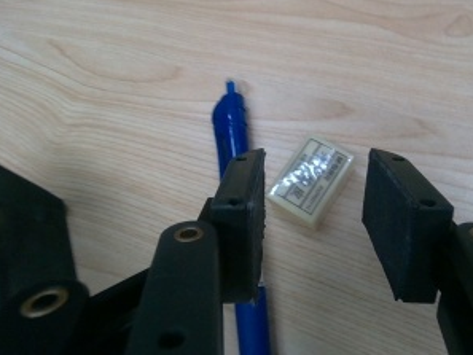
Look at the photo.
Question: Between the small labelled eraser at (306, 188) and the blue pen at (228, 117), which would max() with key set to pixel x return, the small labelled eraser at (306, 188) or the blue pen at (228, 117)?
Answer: the small labelled eraser

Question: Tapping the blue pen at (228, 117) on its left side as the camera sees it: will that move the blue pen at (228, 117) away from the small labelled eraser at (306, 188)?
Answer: no

